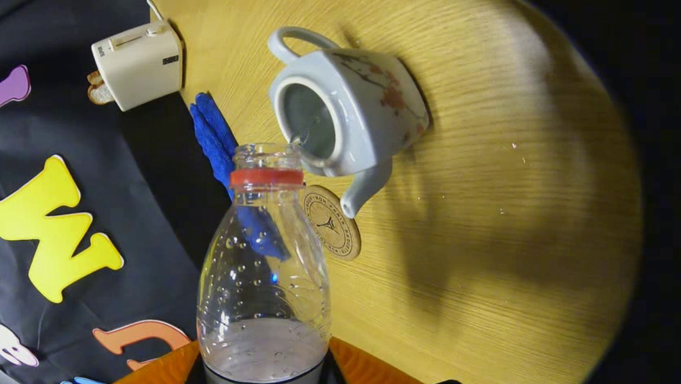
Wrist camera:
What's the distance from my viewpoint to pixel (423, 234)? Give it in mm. 195 millimeters
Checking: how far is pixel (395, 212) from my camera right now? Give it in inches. 8.3 inches
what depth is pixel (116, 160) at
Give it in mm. 429 millimeters
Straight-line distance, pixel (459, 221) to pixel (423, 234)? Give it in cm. 3.8 centimeters
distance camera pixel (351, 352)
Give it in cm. 10.5 centimeters
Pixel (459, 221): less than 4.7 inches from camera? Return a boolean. false
